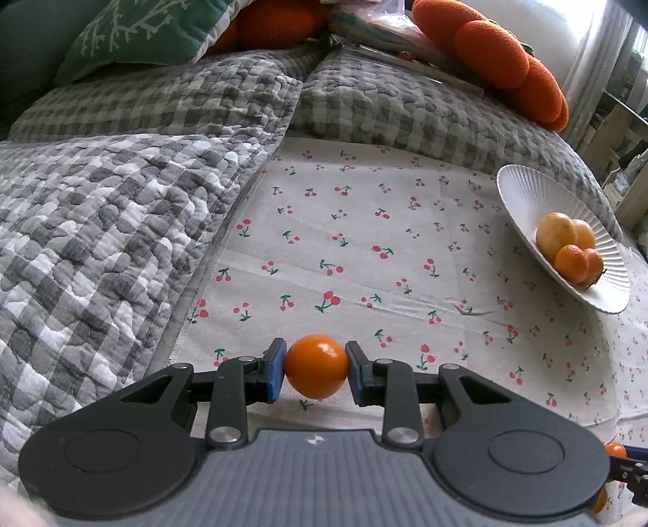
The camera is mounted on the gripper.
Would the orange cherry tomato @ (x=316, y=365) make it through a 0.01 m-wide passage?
No.
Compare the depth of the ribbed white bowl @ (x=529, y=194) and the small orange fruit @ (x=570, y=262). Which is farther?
Looks like the ribbed white bowl.
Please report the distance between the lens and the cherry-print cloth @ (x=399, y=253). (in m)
0.239 m, roughly.
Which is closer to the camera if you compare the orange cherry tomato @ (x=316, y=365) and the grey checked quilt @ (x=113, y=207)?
The orange cherry tomato, I think.
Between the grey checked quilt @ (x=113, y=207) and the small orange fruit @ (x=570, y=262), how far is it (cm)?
Somewhere around 36.4 cm.
